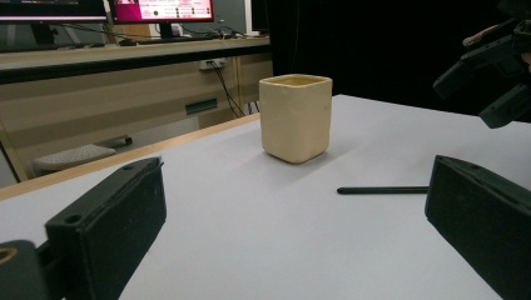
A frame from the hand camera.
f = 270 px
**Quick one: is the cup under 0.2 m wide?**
Yes.

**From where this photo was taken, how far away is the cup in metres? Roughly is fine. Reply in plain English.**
Close to 0.34 m.

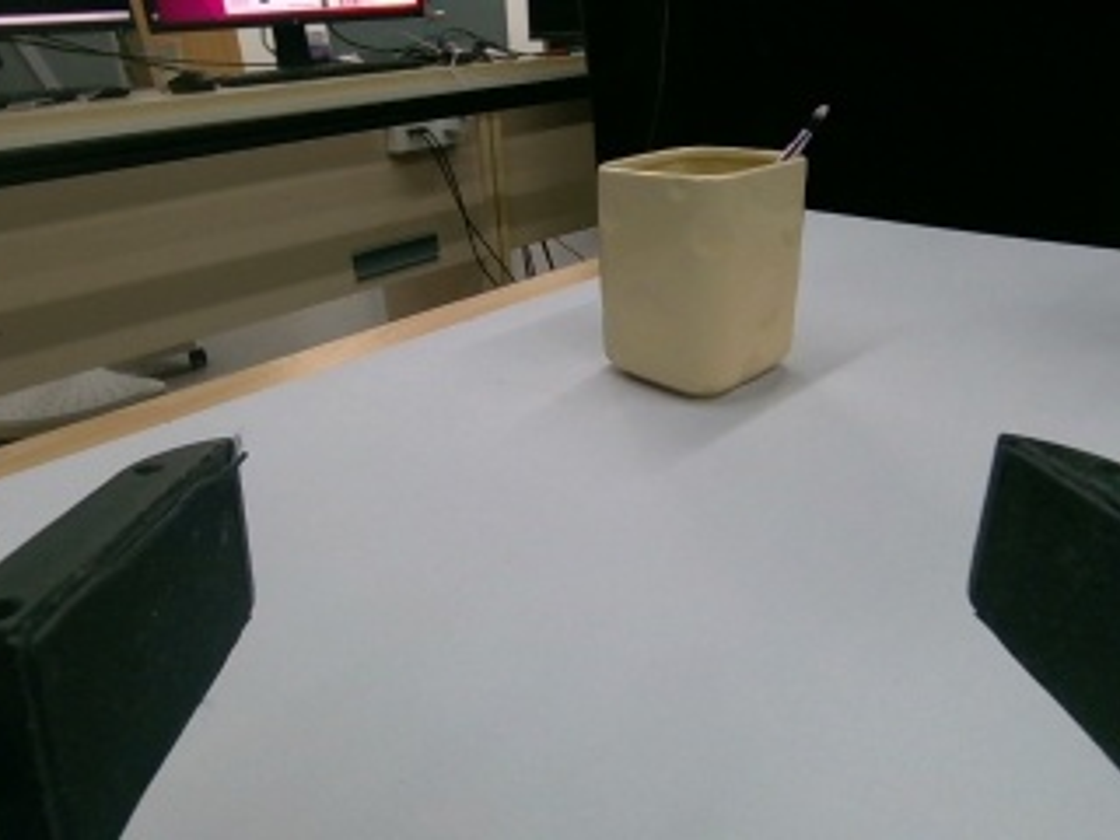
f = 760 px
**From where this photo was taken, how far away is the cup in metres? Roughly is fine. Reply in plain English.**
Close to 0.34 m.

